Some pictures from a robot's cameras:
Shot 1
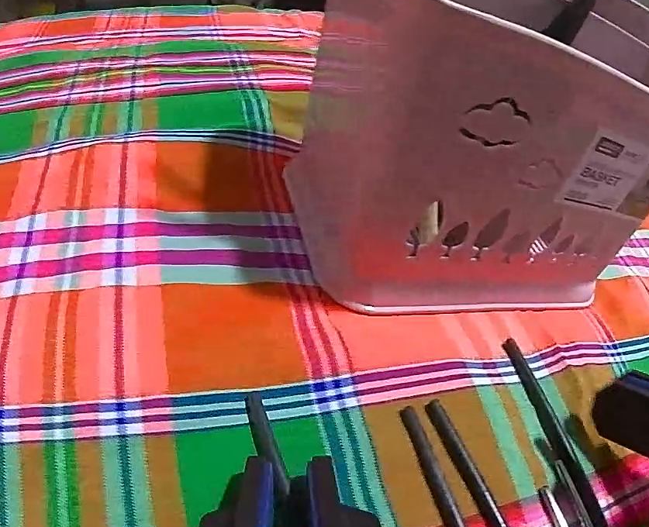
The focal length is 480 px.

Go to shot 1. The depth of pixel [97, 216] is 17.0 cm.
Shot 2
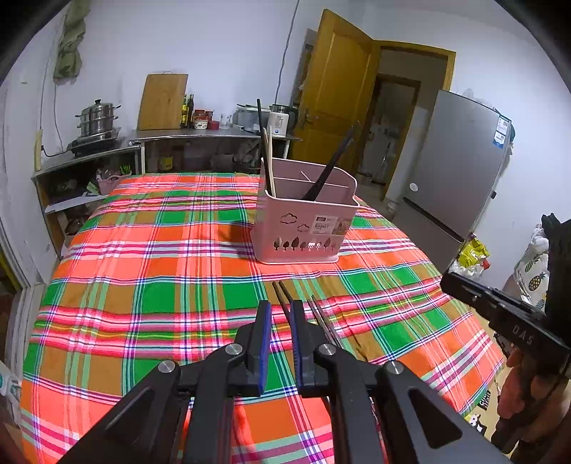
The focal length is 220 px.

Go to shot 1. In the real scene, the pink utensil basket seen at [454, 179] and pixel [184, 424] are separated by 10.8 cm, point to point.
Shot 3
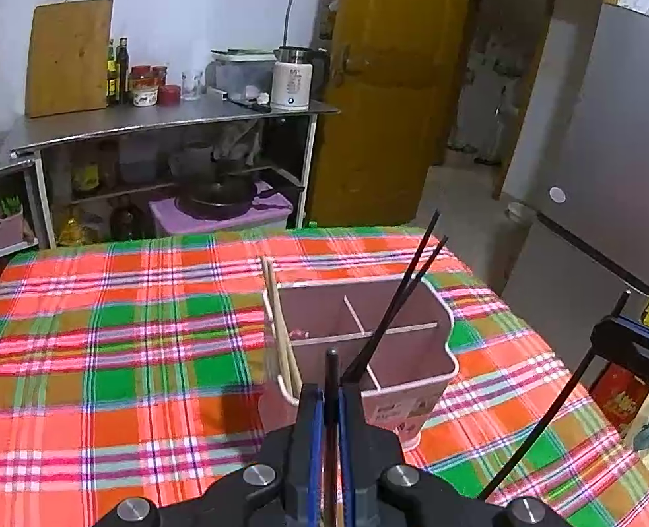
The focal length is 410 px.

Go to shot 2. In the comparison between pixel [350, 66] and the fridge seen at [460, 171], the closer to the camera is the fridge seen at [460, 171].
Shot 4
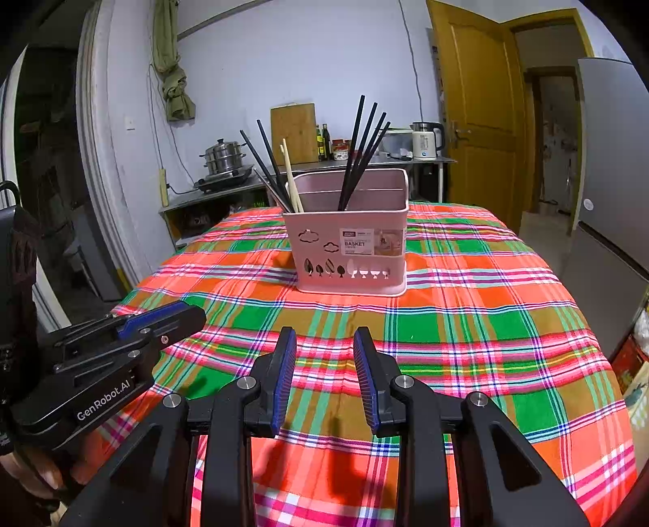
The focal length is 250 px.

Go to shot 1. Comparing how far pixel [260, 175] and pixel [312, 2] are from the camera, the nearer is pixel [260, 175].
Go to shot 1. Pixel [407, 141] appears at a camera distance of 13.1 cm.
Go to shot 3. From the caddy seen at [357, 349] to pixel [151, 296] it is 30.5 cm.
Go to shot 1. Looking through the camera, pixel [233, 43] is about 32.2 cm away.
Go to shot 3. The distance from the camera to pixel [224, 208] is 147.7 cm.
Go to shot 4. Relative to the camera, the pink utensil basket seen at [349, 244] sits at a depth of 28.6 cm.
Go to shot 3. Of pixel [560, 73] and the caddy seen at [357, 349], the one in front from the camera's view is the caddy seen at [357, 349].
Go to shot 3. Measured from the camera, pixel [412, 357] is 34.9 cm away.
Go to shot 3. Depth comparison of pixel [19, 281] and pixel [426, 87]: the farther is pixel [426, 87].
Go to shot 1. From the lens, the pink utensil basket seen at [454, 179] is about 14.3 cm away.
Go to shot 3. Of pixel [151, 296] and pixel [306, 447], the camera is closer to pixel [306, 447].
